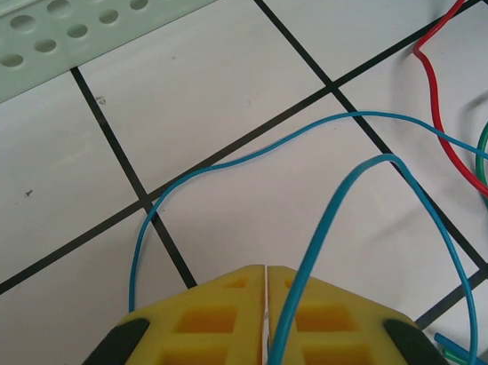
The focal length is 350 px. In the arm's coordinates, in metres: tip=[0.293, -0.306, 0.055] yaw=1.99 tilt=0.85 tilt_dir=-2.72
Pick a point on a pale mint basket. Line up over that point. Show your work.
Pale mint basket: at (62, 1)
Going straight down, the gripper lands at: (265, 286)
Offset right in the image ≈ -0.080 m
Offset up in the image ≈ 0.103 m
Image right, in the arm's axes = (cos(yaw), sin(yaw)) = (cos(1.99), sin(1.99)) = (-0.407, 0.913)
Image up, in the arm's axes = (-sin(yaw), cos(yaw)) = (-0.913, -0.407)
Move = offset right × image right + offset up × image up = -0.080 × (-0.407, 0.913) + 0.103 × (-0.913, -0.407) = (-0.061, -0.115) m
New position = tip + move = (0.293, -0.306) + (-0.061, -0.115) = (0.232, -0.421) m
Distance to move = √((-0.061)² + (-0.115)²) = 0.130 m
Already lined up (within 0.02 m)? 0.130 ≥ 0.02, so no
